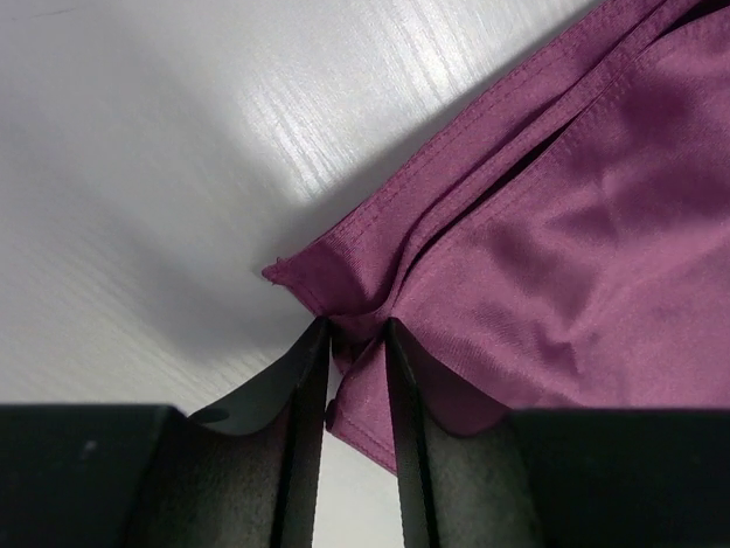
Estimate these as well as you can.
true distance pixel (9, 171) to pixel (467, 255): 5.2in
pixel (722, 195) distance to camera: 7.3in
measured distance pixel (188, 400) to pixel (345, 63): 4.4in
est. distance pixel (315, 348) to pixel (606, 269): 4.9in
